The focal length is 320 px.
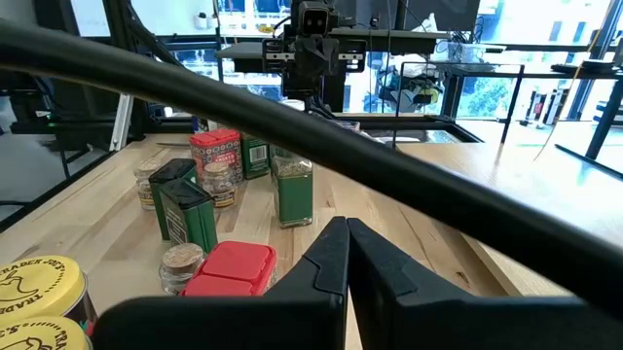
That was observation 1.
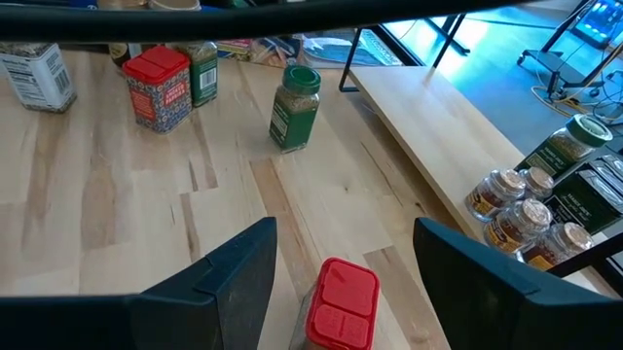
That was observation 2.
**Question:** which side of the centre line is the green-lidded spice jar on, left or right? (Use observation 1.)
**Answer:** left

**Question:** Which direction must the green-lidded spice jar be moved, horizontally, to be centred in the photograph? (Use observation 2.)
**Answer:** left

